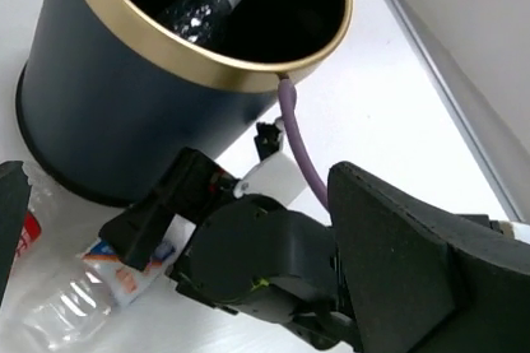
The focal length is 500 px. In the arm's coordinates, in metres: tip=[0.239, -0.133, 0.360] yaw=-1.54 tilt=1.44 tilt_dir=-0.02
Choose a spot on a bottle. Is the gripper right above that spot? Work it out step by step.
Bottle: at (196, 17)
Going straight down, the gripper lands at: (32, 330)
Offset right in the image ≈ 0.094 m
Offset up in the image ≈ 0.267 m
Image right, in the arm's axes = (cos(yaw), sin(yaw)) = (cos(-1.54), sin(-1.54)) = (0.031, -1.000)
Image up, in the arm's axes = (-sin(yaw), cos(yaw)) = (1.000, 0.031)
Move = offset right × image right + offset up × image up = 0.094 × (0.031, -1.000) + 0.267 × (1.000, 0.031) = (0.270, -0.086) m
Goal = tip + move = (0.239, -0.133) + (0.270, -0.086) = (0.509, -0.219) m
Distance to move = √(0.270² + (-0.086)²) = 0.283 m
Lined up (within 0.02 m)? 0.283 ≥ 0.02, so no
